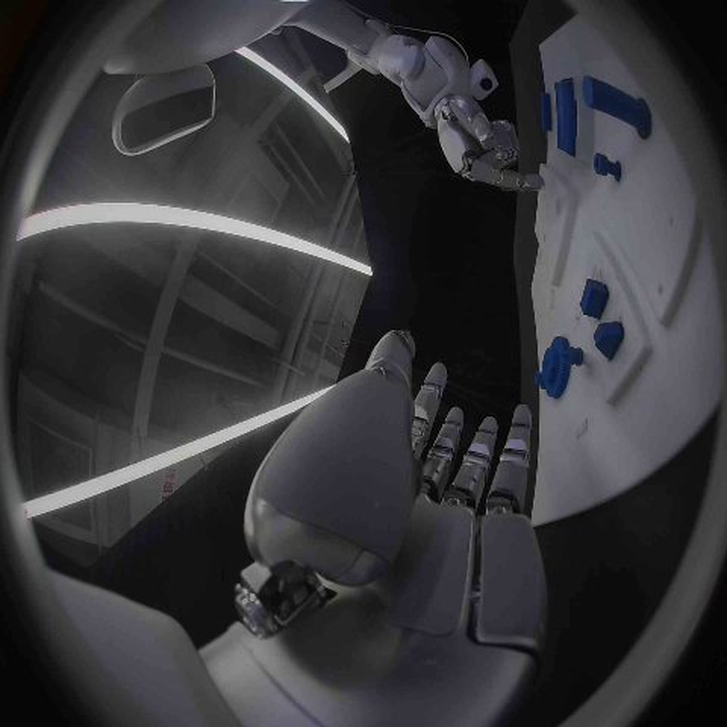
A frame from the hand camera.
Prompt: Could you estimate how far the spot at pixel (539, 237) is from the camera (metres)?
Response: 0.24 meters

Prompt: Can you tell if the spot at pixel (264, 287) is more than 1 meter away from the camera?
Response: yes

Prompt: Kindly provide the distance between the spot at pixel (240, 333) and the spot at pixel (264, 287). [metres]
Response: 0.51 meters

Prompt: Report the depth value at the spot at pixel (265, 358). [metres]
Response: 2.32 meters

